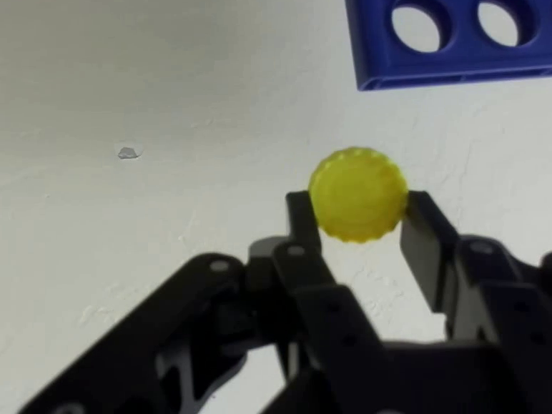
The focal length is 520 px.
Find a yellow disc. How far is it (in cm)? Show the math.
Location: (359, 189)
Edges: (345, 148), (372, 238)
Size in the image = sqrt((372 - 345)^2 + (238 - 148)^2) = 94 px
True size ≈ 2.9 cm
Depth = focal length * true size / size in the image = 520 * 2.9 / 94 = 16.0 cm
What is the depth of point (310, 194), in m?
0.166
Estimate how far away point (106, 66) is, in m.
0.384
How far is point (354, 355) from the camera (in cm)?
8.4
